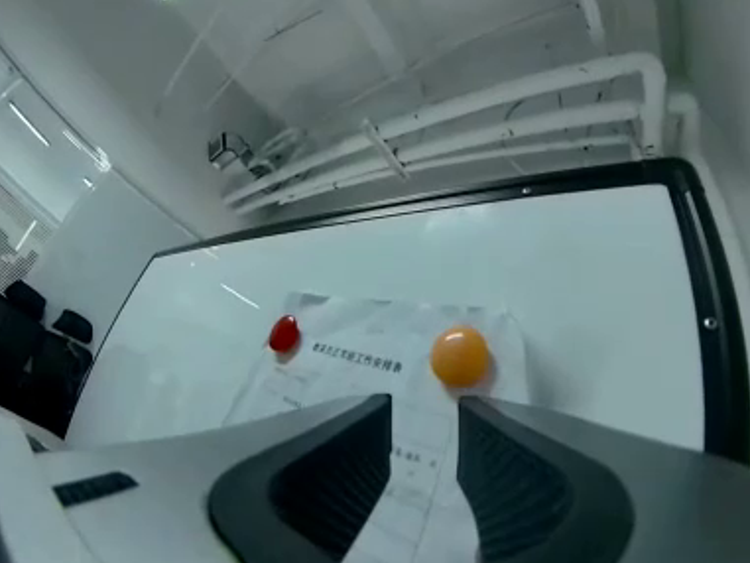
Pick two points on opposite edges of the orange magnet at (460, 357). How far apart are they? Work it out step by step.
Actual size ~ 2.8 cm
Opposite edges: (432, 357), (491, 357)
Apparent size = 491 - 432 = 59 px
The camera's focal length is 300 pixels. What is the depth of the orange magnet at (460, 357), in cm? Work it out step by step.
Depth = focal length * actual size / apparent size = 300 * 2.8 / 59 = 14.2 cm
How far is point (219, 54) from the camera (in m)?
2.181
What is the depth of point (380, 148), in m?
1.562
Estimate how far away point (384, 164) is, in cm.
169.7
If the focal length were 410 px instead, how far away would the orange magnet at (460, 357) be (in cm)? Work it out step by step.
Depth = focal length * actual size / apparent size = 410 * 2.8 / 59 = 19.5 cm
